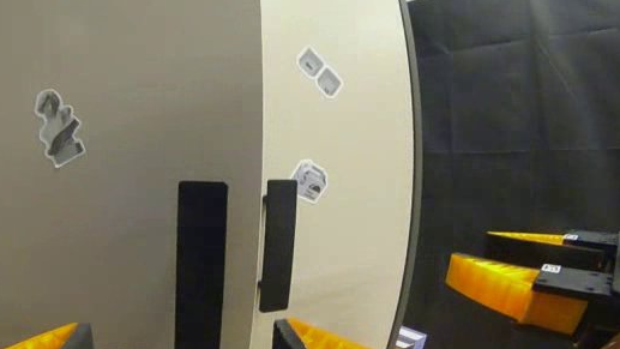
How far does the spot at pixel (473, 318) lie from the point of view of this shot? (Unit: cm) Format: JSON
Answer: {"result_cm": 107.6}
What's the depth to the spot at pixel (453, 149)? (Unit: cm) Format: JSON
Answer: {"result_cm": 120.4}
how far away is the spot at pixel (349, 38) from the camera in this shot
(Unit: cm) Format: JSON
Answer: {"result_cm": 43.9}
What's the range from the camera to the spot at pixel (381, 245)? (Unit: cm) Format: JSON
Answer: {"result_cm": 46.0}
